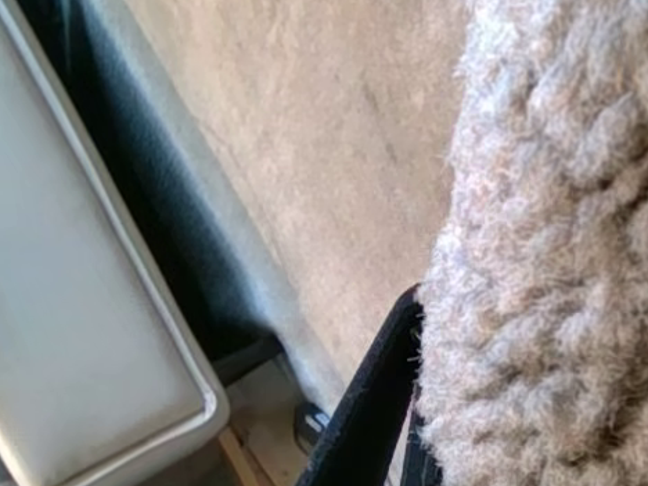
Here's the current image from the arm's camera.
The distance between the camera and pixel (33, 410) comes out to 1.38 m.
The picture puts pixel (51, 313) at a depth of 1.43 m.
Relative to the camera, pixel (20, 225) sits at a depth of 1.45 m.
